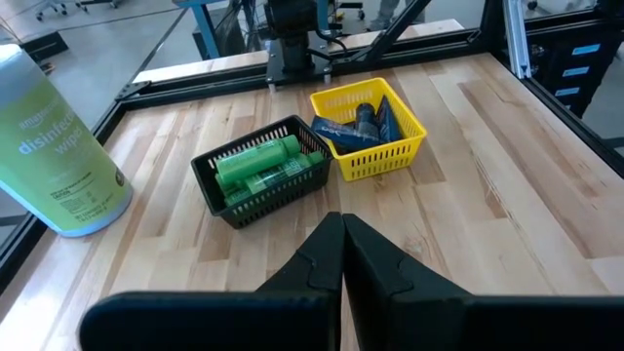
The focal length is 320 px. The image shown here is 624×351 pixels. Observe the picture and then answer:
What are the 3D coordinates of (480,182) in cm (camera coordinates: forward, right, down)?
(37.5, 19.8, 0.5)

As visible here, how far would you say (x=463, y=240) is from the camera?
1.069 feet

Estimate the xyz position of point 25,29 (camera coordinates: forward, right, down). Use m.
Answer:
(4.128, -3.793, -1.957)

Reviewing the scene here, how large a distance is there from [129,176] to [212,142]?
13.6 centimetres

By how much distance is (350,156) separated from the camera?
36.2cm

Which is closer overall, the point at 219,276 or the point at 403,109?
the point at 219,276

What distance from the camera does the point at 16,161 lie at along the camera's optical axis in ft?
1.062

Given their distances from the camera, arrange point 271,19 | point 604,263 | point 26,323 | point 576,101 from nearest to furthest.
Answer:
1. point 604,263
2. point 26,323
3. point 271,19
4. point 576,101

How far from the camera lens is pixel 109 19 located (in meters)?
4.321

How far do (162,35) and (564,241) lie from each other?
4.274m

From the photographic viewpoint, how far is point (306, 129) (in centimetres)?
41.6

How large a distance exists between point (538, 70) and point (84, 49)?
4.705 m

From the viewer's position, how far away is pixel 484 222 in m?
0.336

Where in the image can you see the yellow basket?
[378, 160]

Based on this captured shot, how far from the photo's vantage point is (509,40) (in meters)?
0.528

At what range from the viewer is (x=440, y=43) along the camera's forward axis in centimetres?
61.4

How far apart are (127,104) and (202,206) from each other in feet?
1.210

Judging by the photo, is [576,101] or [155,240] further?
[576,101]

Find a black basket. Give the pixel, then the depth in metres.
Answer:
(248, 207), 0.355 metres
